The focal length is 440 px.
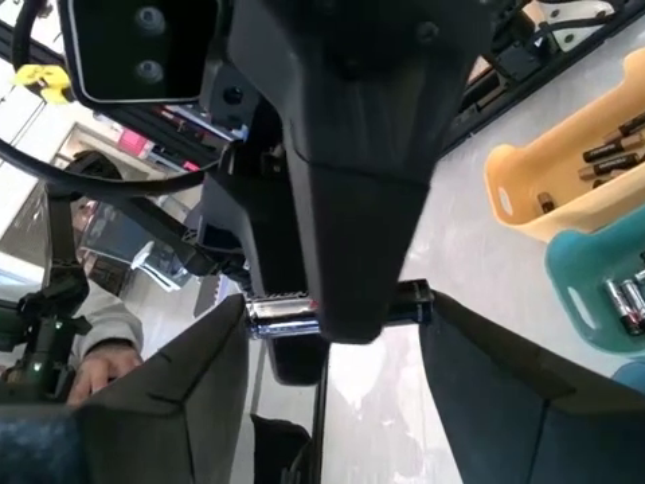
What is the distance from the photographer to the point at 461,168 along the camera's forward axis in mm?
555

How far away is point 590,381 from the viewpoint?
65 millimetres

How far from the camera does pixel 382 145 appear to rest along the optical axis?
87mm

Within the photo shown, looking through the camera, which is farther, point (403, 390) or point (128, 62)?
point (403, 390)

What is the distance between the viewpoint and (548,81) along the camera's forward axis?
0.499m

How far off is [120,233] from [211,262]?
2953 millimetres

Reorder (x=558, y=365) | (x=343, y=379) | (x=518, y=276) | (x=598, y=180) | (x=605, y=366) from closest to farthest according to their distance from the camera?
(x=558, y=365) < (x=605, y=366) < (x=598, y=180) < (x=518, y=276) < (x=343, y=379)

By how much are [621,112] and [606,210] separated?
106mm

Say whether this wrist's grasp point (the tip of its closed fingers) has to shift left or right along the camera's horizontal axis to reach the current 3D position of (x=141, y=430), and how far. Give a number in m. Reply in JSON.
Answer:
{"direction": "left", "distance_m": 0.022}

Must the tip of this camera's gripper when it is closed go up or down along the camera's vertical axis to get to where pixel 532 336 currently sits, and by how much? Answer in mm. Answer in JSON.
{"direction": "down", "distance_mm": 63}

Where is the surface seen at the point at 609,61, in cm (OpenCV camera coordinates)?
(28.4, -17.9, 44.8)

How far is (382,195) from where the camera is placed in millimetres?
90

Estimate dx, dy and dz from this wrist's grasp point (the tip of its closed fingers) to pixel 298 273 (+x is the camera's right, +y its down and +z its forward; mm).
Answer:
(-11, -9, 26)

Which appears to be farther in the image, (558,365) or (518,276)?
(518,276)

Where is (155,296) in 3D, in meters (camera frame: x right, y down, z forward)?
(-1.606, 0.520, 4.079)

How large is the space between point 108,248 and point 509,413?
3848mm

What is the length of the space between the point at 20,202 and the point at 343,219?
492.9 cm

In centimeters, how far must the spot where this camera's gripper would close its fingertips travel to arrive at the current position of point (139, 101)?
9.9

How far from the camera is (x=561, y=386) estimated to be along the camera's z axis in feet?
0.209

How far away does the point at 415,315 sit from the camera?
101 mm

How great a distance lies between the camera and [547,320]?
1.250 feet

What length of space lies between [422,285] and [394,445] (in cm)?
40.2

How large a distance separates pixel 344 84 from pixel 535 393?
59 millimetres

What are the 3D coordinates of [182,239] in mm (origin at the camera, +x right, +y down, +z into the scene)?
(-269, -4, 818)

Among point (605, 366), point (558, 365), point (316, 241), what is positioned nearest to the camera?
point (558, 365)

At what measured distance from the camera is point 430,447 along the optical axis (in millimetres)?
417
